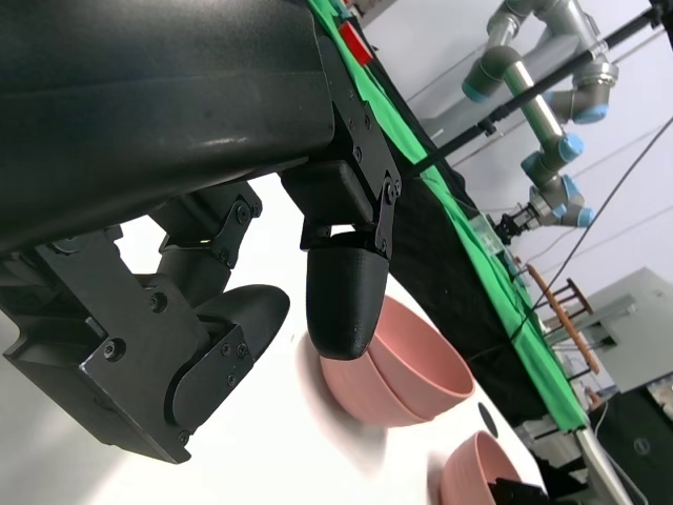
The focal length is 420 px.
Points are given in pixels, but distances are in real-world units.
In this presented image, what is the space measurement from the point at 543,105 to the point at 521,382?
845mm

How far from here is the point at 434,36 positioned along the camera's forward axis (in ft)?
6.525

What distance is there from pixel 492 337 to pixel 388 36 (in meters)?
1.597

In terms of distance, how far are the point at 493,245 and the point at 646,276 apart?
3.443 feet

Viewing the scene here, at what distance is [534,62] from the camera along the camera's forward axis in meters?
1.683

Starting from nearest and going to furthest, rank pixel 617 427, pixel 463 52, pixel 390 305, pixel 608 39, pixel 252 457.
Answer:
pixel 252 457 → pixel 390 305 → pixel 608 39 → pixel 617 427 → pixel 463 52

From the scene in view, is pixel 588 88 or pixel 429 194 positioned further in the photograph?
pixel 588 88

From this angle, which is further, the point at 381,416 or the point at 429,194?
the point at 429,194

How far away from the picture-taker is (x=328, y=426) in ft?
0.954

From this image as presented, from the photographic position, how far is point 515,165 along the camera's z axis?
209.0cm

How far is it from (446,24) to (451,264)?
1501 millimetres

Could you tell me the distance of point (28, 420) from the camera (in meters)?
0.144

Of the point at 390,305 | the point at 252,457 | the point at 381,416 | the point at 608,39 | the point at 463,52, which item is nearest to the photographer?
the point at 252,457

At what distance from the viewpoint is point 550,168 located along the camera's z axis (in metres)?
1.325

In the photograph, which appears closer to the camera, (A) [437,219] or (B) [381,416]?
(B) [381,416]

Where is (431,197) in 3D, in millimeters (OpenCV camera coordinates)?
(200, -123, 934)

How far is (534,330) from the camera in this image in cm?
122.7

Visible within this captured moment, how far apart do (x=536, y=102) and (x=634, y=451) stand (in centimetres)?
122.4

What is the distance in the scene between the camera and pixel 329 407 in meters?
0.305

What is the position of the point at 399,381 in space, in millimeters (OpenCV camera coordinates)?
(37, 85, 275)

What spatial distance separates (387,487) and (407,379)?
102mm

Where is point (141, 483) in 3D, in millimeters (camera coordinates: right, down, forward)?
(-80, 92, 164)

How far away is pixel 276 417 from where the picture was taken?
0.820 feet
